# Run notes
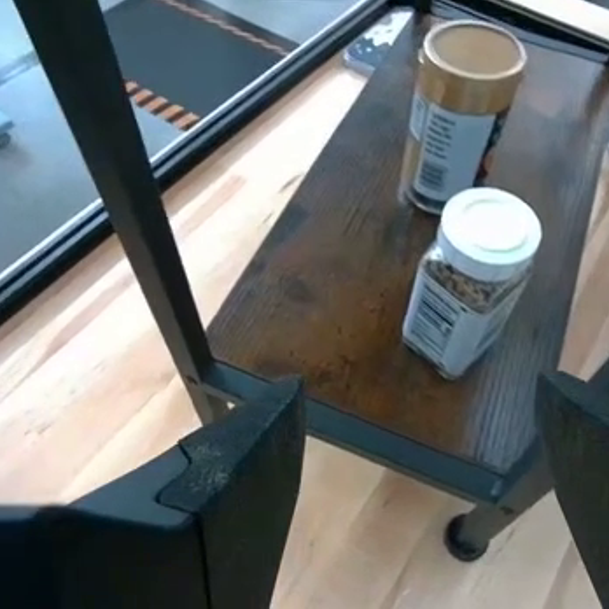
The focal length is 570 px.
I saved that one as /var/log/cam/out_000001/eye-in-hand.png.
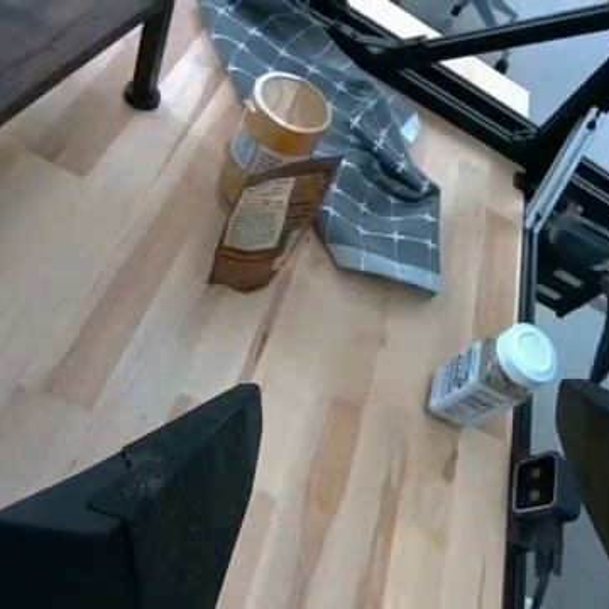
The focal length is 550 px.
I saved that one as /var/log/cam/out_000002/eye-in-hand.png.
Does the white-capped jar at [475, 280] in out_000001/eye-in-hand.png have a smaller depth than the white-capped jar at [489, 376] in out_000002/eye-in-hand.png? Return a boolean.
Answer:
true
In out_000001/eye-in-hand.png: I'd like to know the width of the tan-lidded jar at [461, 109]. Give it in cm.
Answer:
5.5 centimeters
